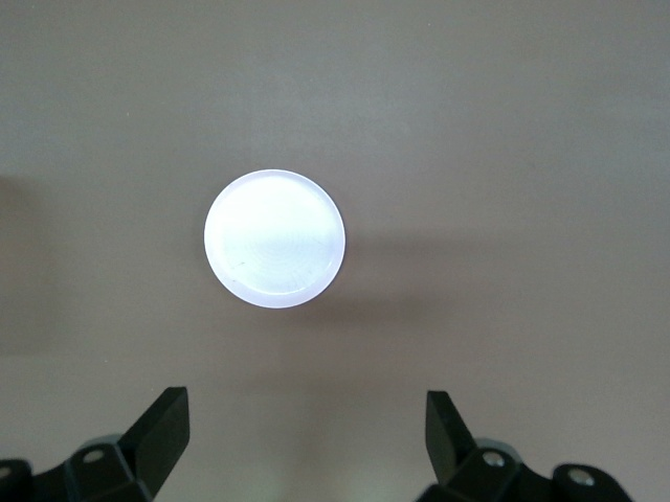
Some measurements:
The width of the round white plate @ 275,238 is 18.6 cm.
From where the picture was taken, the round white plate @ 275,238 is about 54.8 cm away.
